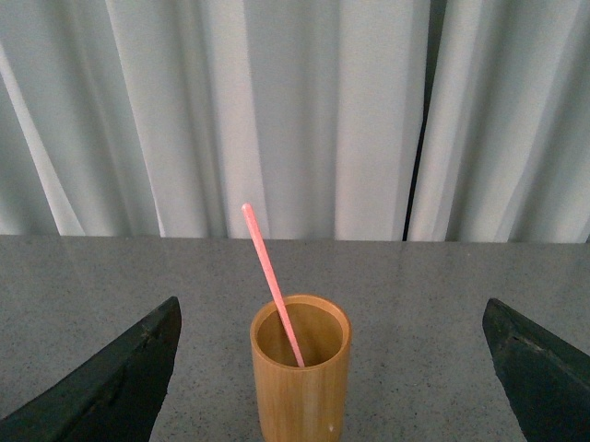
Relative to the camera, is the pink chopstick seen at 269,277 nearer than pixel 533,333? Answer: No
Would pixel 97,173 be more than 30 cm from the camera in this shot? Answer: Yes
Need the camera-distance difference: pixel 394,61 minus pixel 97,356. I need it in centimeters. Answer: 41.4 cm
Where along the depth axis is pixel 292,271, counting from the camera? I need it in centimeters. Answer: 57.6 cm
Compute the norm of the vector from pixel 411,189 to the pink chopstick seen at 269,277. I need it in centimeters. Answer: 40.5 cm
